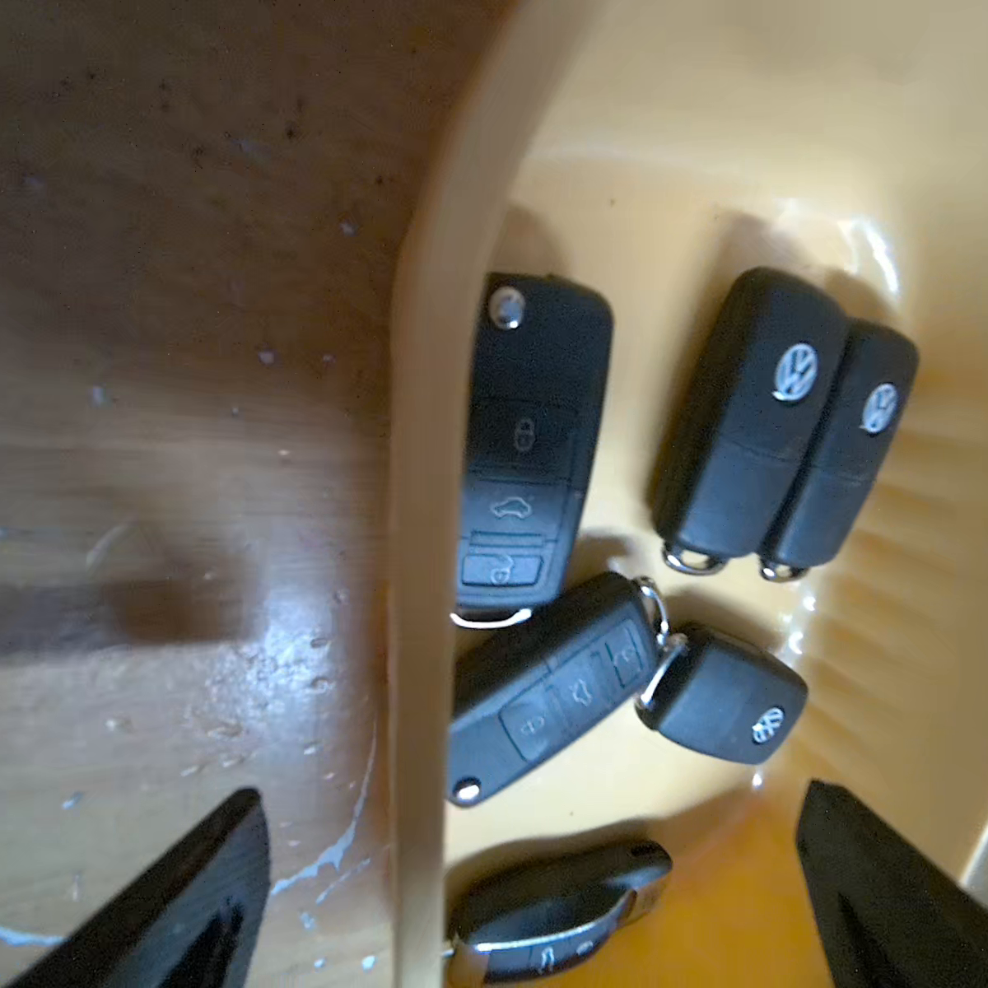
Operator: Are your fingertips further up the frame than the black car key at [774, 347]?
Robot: No
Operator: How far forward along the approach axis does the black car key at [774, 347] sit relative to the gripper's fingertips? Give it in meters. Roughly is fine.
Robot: Roughly 0.06 meters
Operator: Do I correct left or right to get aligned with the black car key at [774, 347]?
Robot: Right
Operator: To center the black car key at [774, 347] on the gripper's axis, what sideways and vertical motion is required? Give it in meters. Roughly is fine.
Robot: 0.06 meters right, 0.06 meters up
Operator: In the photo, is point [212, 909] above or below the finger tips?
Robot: Below
